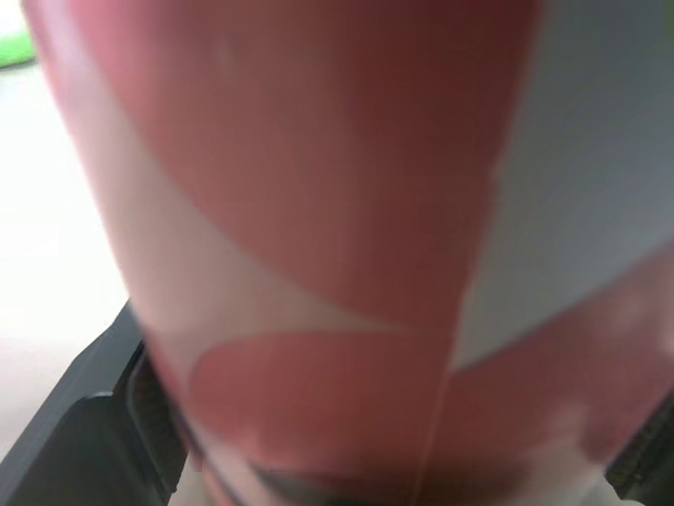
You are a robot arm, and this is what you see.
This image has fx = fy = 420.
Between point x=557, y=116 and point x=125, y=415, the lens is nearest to point x=557, y=116.
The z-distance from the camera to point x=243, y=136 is 1.7 inches.
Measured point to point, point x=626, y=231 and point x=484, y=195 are 0.7 inches apart.
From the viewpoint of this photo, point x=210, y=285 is 2.2 inches away.
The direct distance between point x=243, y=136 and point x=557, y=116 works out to 1.2 inches.
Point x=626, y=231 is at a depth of 1.8 inches.
